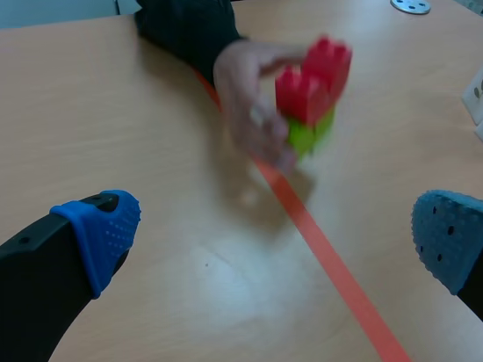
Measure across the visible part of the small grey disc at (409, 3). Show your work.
True size: about 6.9 cm
Opposite edges: (390, 0), (429, 8)
Apparent size = sqrt((429 - 390)^2 + (8 - 0)^2) = 40 px
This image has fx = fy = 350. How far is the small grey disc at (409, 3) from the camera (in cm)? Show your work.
Depth = focal length * true size / apparent size = 350 * 6.9 / 40 = 60.4 cm
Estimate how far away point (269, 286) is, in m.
0.274
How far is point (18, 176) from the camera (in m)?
0.312
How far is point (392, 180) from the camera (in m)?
0.354
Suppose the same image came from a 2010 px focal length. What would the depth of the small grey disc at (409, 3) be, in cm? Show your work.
Depth = focal length * true size / apparent size = 2010 * 6.9 / 40 = 346.7 cm
